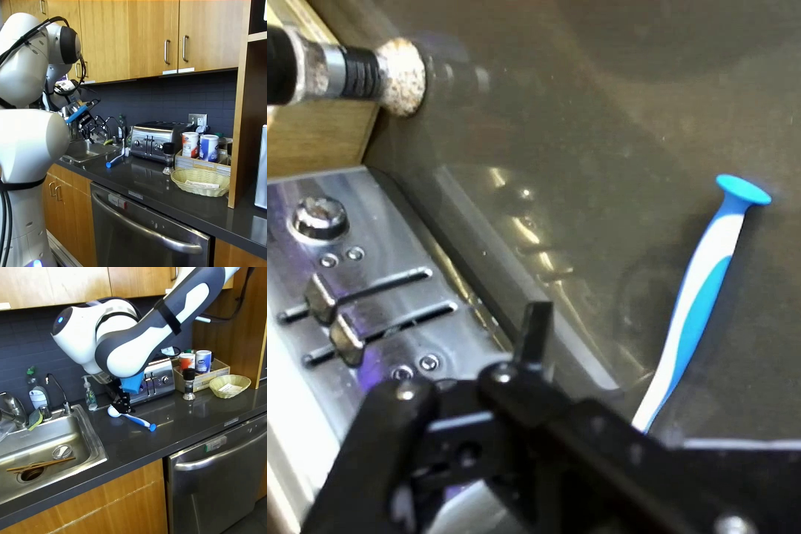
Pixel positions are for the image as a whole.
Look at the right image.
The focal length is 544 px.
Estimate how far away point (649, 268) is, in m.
0.346
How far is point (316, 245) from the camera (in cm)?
37.6
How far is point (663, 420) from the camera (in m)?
0.362
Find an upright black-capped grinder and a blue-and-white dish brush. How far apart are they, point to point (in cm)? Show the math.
Upright black-capped grinder: pixel (308, 70), depth: about 37.3 cm
Blue-and-white dish brush: pixel (693, 315), depth: about 32.1 cm
Difference in the image plane: about 30.3 cm
Depth difference = 37.3 - 32.1 = 5.2 cm
Distance = sqrt(difference in the image plane^2 + depth difference^2) = sqrt(30.3^2 + 5.2^2) = 30.7 cm
